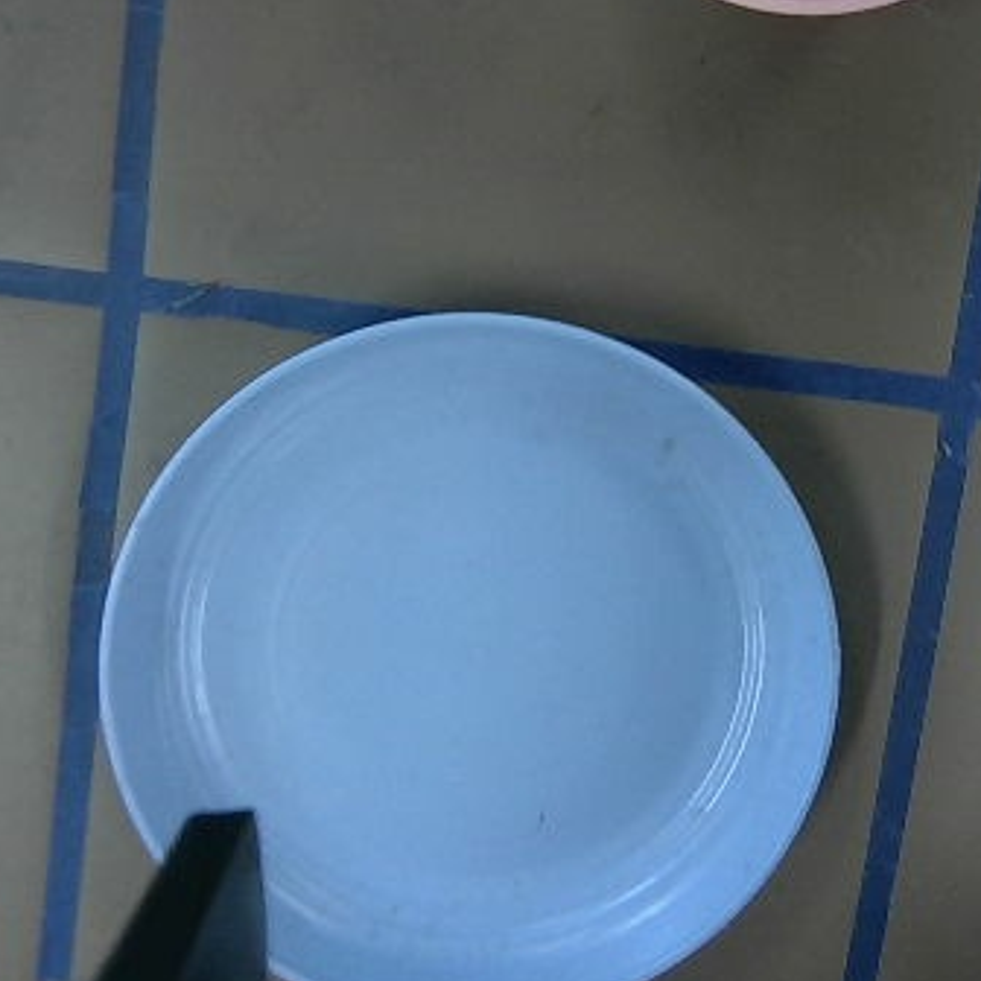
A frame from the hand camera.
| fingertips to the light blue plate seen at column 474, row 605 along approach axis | 22.4 centimeters |
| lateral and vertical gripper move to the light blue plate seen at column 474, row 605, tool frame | left: 3.9 centimeters, down: 4.2 centimeters |
